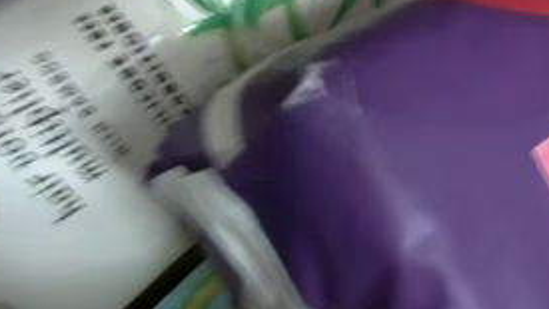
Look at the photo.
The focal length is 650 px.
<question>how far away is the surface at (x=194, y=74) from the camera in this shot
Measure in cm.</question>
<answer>11.2 cm</answer>
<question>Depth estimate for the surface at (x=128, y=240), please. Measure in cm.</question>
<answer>11.6 cm</answer>
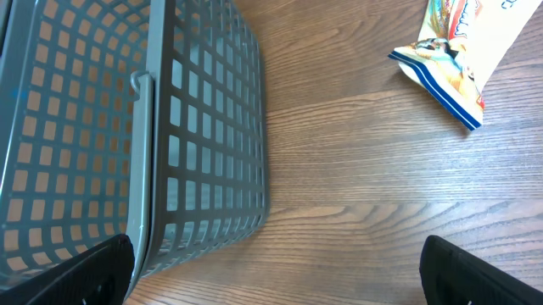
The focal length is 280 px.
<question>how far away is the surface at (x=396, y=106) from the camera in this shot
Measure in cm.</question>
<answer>38.2 cm</answer>
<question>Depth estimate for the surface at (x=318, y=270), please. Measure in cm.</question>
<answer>38.9 cm</answer>
